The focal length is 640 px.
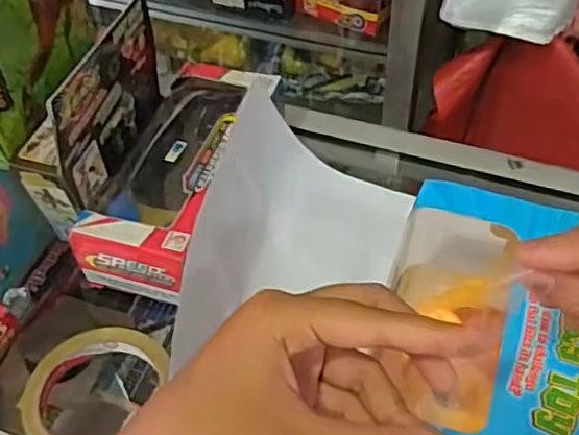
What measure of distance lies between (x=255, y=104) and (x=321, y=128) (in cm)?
12.1

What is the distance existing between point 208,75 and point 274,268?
0.587 feet

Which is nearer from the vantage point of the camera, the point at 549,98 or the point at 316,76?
the point at 549,98

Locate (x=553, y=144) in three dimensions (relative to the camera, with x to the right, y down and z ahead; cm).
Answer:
(42.0, -11.3, 103.5)

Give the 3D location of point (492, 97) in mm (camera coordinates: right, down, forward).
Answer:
(320, -185, 1030)

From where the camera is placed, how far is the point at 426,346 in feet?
0.730

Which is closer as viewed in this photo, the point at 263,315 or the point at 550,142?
the point at 263,315

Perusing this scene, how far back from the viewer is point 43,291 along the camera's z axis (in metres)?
0.722

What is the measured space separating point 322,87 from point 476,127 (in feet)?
1.069

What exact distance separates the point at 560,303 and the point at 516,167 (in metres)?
0.340

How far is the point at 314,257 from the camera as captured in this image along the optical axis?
0.468 m

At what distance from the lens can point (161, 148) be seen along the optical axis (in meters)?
0.480

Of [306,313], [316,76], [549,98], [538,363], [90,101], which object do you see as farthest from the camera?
[316,76]

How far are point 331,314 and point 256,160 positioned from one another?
235mm

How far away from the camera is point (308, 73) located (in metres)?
1.306

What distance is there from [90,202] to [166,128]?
8.4 centimetres

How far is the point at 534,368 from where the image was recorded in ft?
0.975

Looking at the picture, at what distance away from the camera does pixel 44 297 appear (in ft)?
2.332

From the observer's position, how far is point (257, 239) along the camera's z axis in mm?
437

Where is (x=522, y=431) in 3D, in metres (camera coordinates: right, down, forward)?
(0.104, 0.096, 0.278)

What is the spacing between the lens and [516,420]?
28.1 cm

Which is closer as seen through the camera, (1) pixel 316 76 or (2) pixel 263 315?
(2) pixel 263 315

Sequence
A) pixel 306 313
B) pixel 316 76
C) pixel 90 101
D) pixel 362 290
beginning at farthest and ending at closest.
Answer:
1. pixel 316 76
2. pixel 90 101
3. pixel 362 290
4. pixel 306 313
